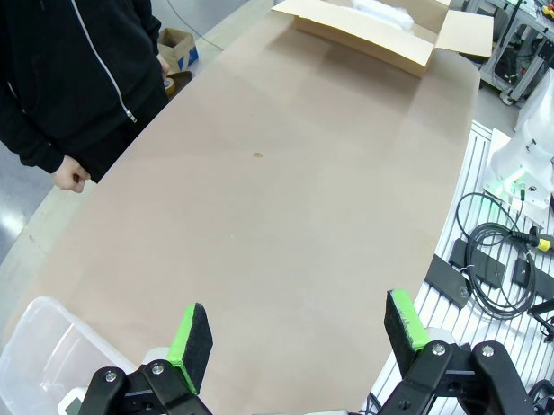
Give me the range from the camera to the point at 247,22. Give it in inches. approx. 88.3 inches
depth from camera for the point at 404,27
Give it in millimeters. approx. 680 millimeters
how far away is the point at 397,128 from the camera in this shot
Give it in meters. approx. 0.617 meters
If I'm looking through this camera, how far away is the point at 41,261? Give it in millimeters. approx. 1369 millimeters
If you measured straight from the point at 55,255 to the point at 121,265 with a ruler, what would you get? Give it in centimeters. approx. 15.1 centimeters
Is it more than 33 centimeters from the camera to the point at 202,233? yes
